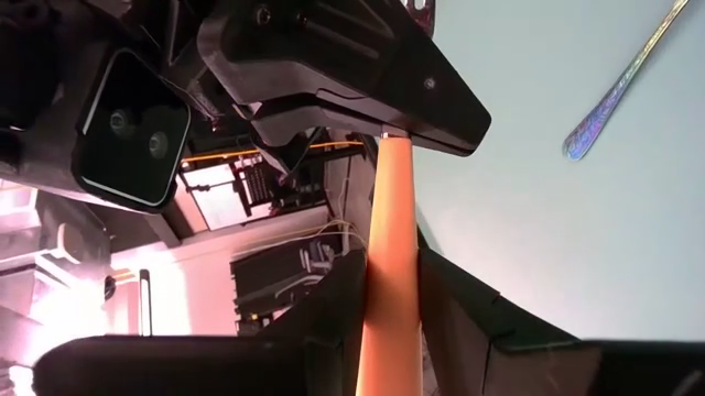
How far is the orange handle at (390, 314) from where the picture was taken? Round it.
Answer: 9 cm.
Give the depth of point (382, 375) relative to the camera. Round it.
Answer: 8 cm.
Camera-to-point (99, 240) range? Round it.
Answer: 344 cm.
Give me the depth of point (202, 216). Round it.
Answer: 470 cm.
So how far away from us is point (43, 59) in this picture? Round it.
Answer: 9 cm.
